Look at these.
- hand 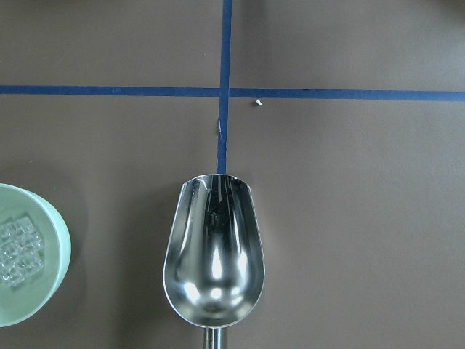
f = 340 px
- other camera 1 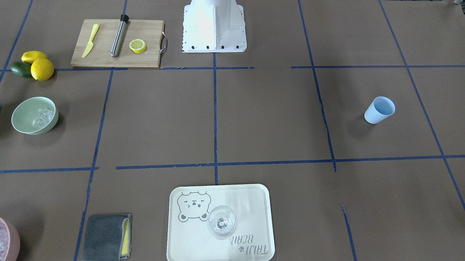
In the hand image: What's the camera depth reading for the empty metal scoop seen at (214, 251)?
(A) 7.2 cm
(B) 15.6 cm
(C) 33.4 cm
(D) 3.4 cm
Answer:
(C)
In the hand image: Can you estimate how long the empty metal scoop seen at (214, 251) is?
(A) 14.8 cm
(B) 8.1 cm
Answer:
(A)
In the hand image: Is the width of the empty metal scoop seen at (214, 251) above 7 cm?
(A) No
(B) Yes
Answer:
(B)
